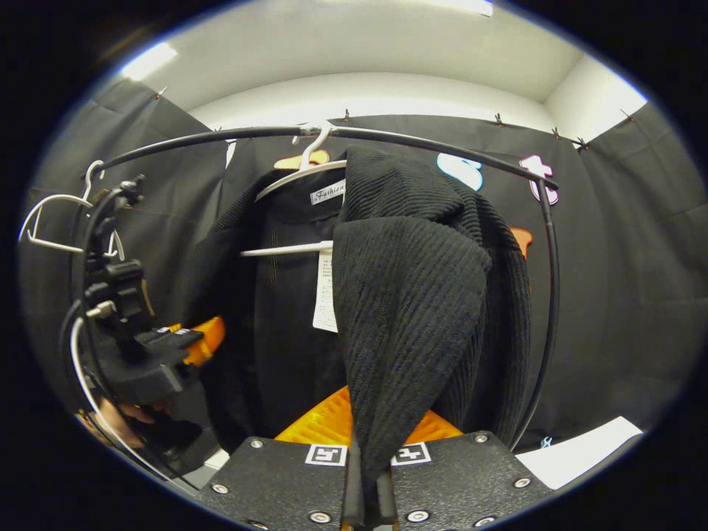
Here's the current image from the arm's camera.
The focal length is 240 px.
the spot at pixel (282, 133) distance from lens: 10.7 in
the spot at pixel (296, 408) depth from viewpoint: 9.5 in
the spot at pixel (543, 273) distance from lens: 28.5 in
